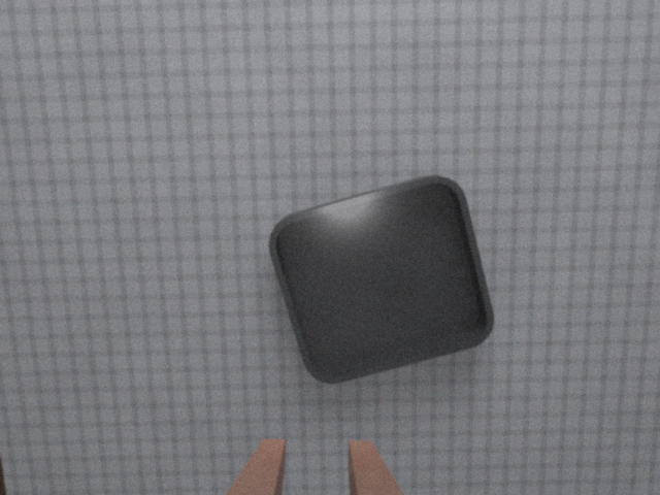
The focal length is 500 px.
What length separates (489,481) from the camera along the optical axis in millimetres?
354

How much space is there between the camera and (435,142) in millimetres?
316

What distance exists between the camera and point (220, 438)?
350 millimetres

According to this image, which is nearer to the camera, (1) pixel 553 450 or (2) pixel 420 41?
(2) pixel 420 41

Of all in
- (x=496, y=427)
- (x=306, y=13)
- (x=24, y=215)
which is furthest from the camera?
(x=496, y=427)

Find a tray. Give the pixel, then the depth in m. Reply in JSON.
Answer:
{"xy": [383, 278], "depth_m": 0.327}

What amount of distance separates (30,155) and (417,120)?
245 millimetres

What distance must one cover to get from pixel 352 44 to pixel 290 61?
3.9cm

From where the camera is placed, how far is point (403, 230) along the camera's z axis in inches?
12.67

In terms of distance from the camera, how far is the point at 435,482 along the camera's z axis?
35.5 centimetres

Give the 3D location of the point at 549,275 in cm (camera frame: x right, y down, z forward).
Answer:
(14.4, 1.9, 33.0)

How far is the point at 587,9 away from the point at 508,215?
0.130 meters

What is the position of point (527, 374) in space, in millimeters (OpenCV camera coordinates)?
(134, 87, 341)

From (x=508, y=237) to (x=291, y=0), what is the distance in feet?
0.658

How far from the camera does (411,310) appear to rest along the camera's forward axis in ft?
1.085

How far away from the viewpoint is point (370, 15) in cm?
30.3

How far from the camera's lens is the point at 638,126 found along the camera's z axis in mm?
313

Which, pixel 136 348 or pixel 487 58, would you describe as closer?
pixel 487 58
